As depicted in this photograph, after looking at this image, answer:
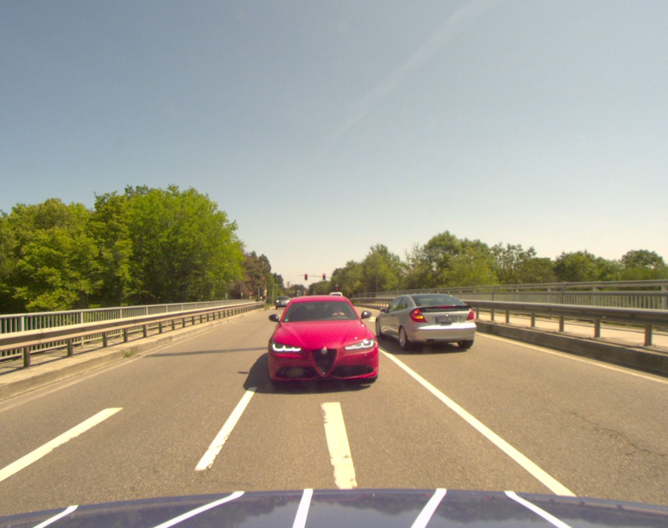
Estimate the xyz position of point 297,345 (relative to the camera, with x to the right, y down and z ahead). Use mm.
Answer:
(-616, 1321, 6211)

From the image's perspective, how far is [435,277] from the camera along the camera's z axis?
49.8 m

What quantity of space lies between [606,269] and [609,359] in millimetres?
63434

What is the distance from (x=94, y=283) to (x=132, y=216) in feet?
28.1

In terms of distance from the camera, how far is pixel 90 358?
29.2ft

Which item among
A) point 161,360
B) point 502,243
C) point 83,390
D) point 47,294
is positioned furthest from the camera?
point 502,243

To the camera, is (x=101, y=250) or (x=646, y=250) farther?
(x=646, y=250)

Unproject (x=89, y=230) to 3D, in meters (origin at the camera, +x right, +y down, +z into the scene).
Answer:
(-22.63, -3.04, 35.12)

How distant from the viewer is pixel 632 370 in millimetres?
7248

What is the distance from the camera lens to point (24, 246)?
99.8 ft

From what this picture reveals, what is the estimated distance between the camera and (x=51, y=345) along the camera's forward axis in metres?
7.40

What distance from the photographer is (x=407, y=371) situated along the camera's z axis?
7779 millimetres

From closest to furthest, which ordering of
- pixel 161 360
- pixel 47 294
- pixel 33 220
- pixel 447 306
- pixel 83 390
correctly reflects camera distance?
pixel 83 390 < pixel 447 306 < pixel 161 360 < pixel 47 294 < pixel 33 220

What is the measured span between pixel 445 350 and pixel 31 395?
7635 mm

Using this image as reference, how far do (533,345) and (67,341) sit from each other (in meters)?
11.1

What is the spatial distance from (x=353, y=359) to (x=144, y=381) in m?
4.39

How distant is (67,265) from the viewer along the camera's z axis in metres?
30.9

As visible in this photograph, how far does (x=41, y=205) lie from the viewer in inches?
1634

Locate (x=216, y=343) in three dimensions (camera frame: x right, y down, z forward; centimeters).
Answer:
(-406, 274, 1304)

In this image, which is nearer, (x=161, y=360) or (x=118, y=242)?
(x=161, y=360)

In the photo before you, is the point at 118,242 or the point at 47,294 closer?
the point at 47,294

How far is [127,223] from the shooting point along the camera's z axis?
38550 millimetres

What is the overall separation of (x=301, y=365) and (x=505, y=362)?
16.0 feet
